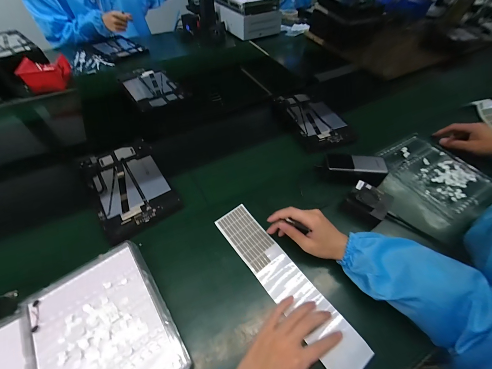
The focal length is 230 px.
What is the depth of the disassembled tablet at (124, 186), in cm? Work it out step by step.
Opposite edges: (93, 155), (133, 236)
Actual size ≈ 19.6 cm
Size in the image = √((133 - 93)² + (236 - 155)²) = 90 px
Distance = focal length × actual size / size in the image = 230 × 19.6 / 90 = 50.1 cm
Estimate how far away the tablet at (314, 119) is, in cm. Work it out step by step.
Opposite edges: (273, 99), (355, 139)
Actual size ≈ 25.9 cm
Size in the image = √((355 - 273)² + (139 - 99)²) = 91 px
Distance = focal length × actual size / size in the image = 230 × 25.9 / 91 = 65.5 cm
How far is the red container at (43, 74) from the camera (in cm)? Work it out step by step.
Opposite edges: (14, 73), (71, 73)
Actual size ≈ 18.8 cm
Size in the image = 71 - 14 = 57 px
Distance = focal length × actual size / size in the image = 230 × 18.8 / 57 = 75.9 cm
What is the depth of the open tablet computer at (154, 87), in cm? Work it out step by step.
Opposite edges: (126, 93), (189, 93)
Actual size ≈ 19.4 cm
Size in the image = 189 - 126 = 63 px
Distance = focal length × actual size / size in the image = 230 × 19.4 / 63 = 70.8 cm
